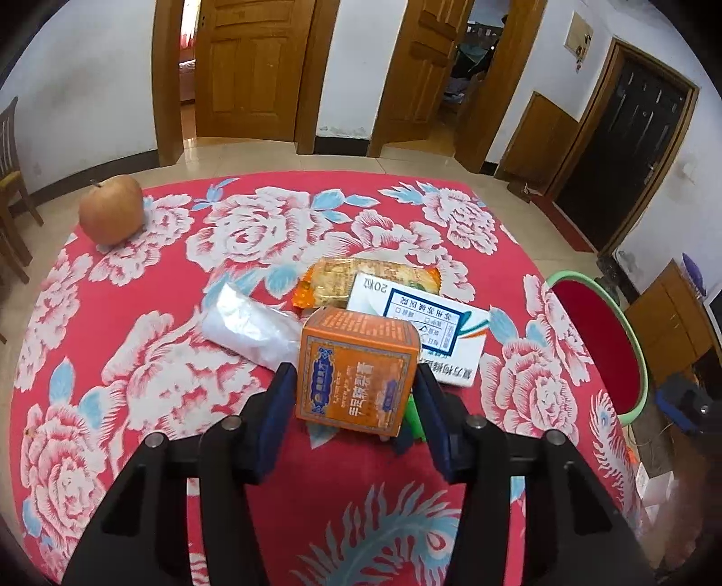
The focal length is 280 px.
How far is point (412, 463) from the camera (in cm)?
13.5
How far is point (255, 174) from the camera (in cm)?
28.9
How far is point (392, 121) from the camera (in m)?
1.760
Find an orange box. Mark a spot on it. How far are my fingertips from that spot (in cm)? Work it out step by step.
Where the fingertips would meet: at (357, 370), depth ≈ 13.1 cm
Orange box: at (357, 361), depth ≈ 10.3 cm
Forward = object depth − fingertip depth = 10.3 − 13.1 = -2.8 cm
Right of the fingertips ≈ 0.0 cm
Down from the fingertips ≈ -1.1 cm
Distance = √(forward² + right² + down²) = √((-2.8)² + 0.0² + (-1.1)²) = 3.0 cm
